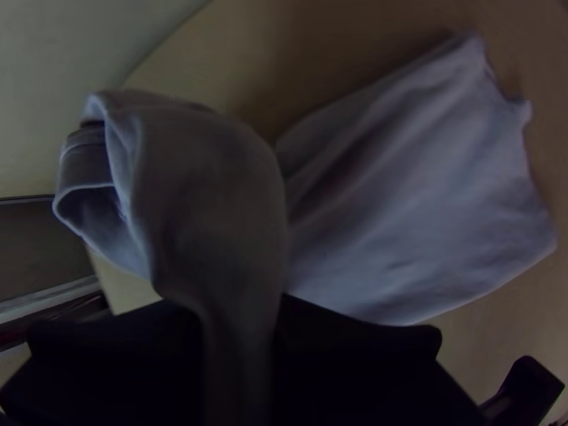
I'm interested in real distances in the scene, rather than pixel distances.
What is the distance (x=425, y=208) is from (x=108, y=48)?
38.3 cm

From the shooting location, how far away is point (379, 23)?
0.20 metres

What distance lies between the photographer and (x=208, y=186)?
0.308 feet

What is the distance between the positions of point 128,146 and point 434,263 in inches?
9.25

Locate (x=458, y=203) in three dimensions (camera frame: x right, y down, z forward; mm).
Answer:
(150, -9, 197)

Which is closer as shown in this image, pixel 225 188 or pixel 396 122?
pixel 225 188

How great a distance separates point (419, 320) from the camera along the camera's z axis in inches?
8.45

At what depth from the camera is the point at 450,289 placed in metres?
0.20

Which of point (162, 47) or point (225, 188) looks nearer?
point (225, 188)

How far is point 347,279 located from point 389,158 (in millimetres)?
105

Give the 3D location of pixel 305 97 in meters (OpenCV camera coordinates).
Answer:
(0.023, -0.104, 0.233)

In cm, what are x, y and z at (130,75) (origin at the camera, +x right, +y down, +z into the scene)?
(-20.5, -19.7, 30.2)

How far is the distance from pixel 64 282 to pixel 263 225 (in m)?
0.61

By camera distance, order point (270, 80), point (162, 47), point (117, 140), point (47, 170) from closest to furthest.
point (117, 140)
point (270, 80)
point (162, 47)
point (47, 170)

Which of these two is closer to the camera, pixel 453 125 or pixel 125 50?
pixel 453 125

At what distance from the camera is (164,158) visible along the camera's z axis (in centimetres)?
8.8

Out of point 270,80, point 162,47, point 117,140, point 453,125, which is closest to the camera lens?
point 117,140

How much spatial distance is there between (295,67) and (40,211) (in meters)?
0.60

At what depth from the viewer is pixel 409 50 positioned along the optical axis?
19.7 centimetres

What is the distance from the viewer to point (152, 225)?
0.09 m

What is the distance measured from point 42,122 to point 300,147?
37.5 centimetres

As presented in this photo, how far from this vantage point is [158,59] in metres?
0.28

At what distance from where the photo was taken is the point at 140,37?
25.3 cm
